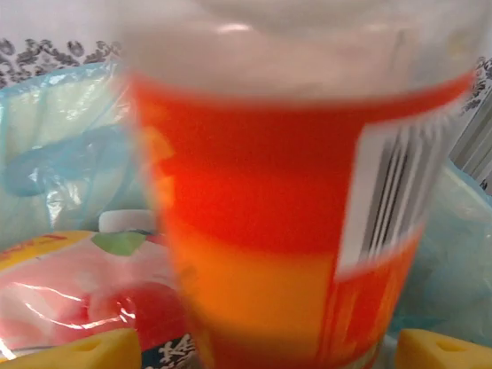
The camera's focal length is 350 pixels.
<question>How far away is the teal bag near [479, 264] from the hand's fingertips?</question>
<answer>Looks like 9 cm.</answer>
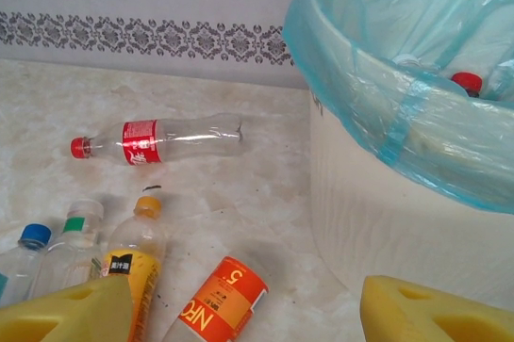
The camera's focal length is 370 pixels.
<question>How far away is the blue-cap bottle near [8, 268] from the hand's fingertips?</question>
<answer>Looks like 41 cm.</answer>
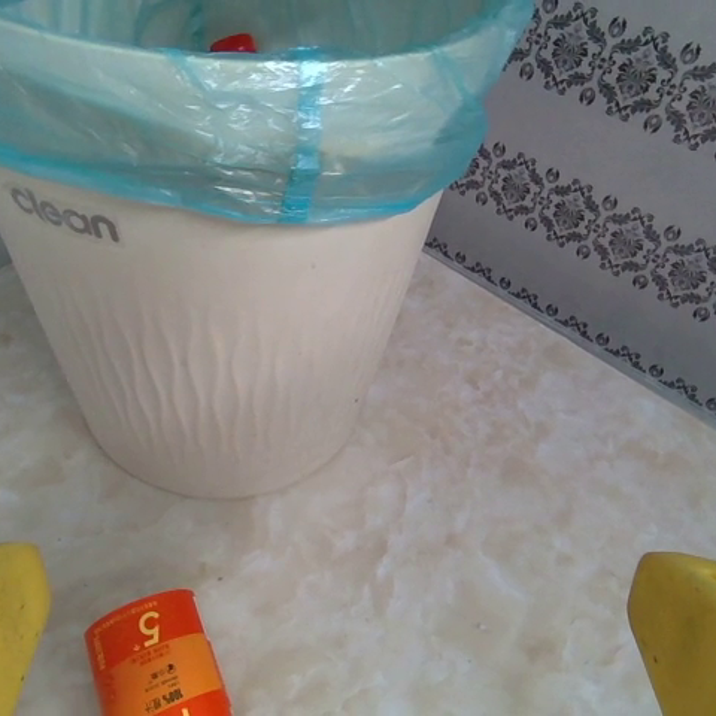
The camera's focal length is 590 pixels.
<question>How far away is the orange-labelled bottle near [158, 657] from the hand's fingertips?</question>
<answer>Looks like 23 cm.</answer>
